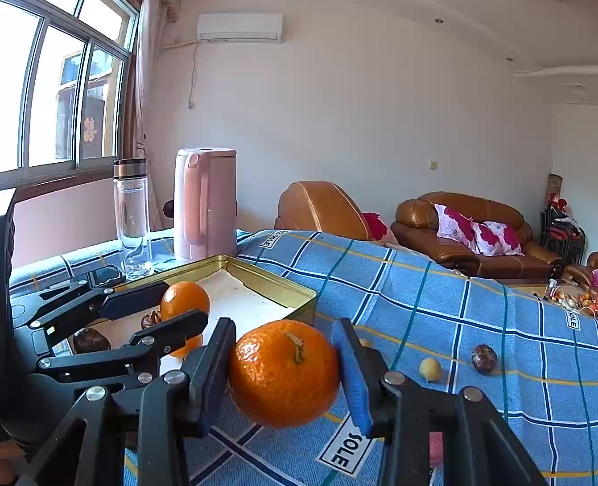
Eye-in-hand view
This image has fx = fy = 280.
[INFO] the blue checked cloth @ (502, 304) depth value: 34.5 centimeters
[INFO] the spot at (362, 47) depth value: 220.4 centimeters
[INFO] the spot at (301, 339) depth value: 9.8 centimeters
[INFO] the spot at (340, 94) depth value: 235.1 centimeters
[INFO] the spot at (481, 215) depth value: 252.1 centimeters
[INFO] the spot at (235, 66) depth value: 215.4 centimeters
